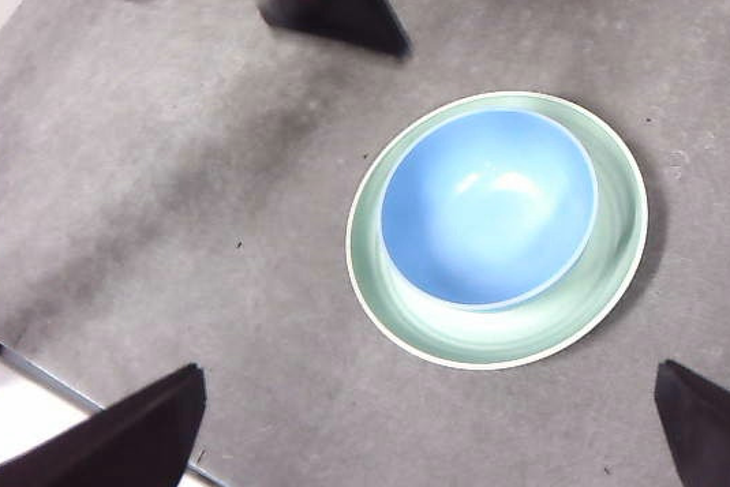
Compared with the spot now at the image centre, does the plate at (617, 223) slip out of the picture earlier or later when the camera turns left?
[A] later
[B] earlier
B
A card covers exactly one half of the image, left or right. Which half must it be if the part of the plate at (617, 223) is showing?
[A] left
[B] right
A
